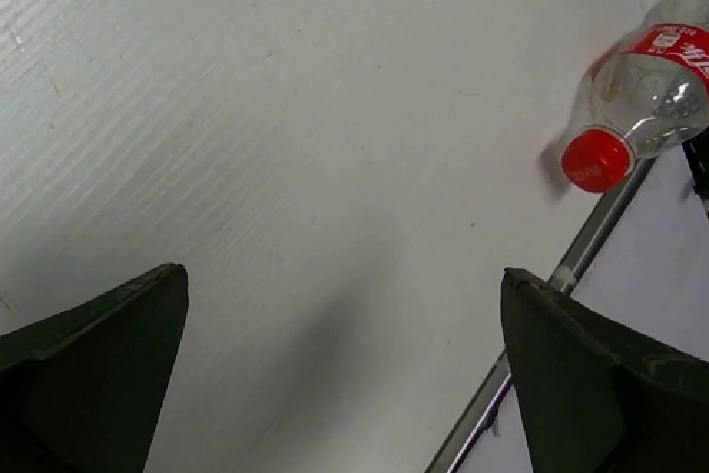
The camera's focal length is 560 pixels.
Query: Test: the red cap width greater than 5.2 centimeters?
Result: no
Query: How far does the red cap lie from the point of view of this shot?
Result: 27.4 centimeters
